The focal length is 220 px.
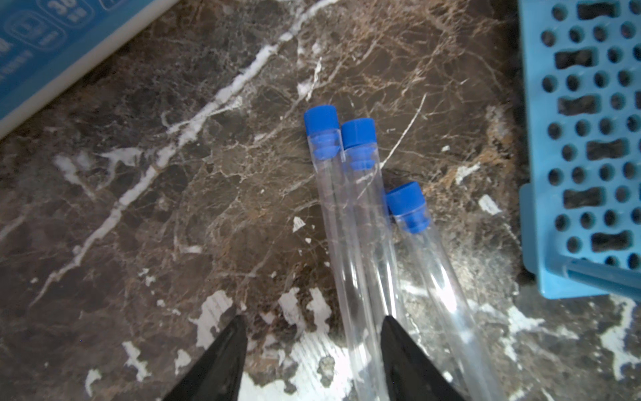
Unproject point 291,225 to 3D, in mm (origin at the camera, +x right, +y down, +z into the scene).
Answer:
(-10, 12, 113)

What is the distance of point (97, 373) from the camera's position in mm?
114

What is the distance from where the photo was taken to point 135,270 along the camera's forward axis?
0.372 ft

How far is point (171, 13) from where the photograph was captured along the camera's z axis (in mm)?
112

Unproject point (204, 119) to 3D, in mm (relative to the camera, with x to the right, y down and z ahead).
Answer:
(-54, -37, 112)

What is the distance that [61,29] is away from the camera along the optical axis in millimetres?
84

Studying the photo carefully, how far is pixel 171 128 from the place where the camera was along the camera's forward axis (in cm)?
11.3

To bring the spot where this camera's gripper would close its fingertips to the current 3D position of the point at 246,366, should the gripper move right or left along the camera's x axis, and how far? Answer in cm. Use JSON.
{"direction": "left", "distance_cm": 3.2}

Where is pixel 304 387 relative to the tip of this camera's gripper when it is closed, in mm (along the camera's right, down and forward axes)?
(-3, 37, 19)

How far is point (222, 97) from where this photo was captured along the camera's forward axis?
11.2 centimetres

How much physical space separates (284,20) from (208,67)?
0.142ft

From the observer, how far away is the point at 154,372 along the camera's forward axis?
0.11m

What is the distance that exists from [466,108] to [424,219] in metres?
0.06

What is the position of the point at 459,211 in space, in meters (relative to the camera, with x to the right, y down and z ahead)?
(0.073, 0.005, 0.112)

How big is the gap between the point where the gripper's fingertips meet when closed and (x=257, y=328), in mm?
34

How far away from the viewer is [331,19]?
111 mm

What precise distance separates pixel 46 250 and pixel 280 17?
161 millimetres

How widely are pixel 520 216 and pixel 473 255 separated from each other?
29mm

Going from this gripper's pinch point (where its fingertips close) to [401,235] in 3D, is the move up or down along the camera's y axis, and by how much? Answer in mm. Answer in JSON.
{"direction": "up", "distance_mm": 35}

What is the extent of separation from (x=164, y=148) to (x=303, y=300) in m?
0.10

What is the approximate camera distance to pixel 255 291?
4.45 inches

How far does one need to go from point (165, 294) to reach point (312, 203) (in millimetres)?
86
